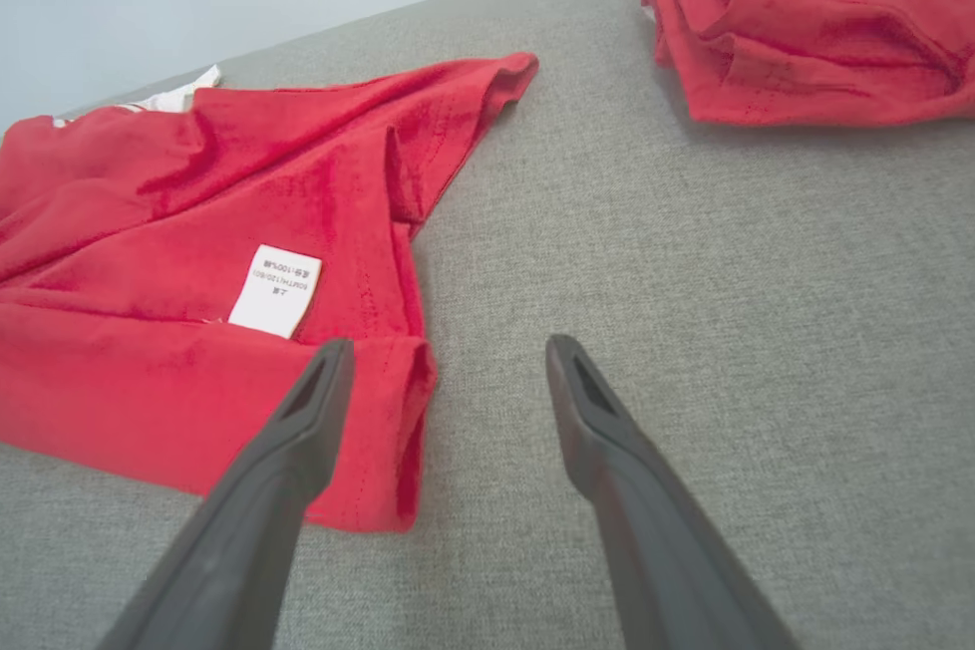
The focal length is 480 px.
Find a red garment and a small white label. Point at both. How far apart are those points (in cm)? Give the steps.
Red garment: pixel (821, 33), depth ≈ 16.2 cm
Small white label: pixel (272, 302), depth ≈ 18.0 cm
Offset in the image plane ≈ 21.5 cm
Depth offset = 18.0 - 16.2 = 1.8 cm
Distance = √(offset in the image plane² + depth offset²) = √(21.5² + 1.8²) = 21.6 cm
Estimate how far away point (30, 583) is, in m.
0.162
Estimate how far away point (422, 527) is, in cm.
14.3
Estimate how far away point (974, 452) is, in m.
0.119
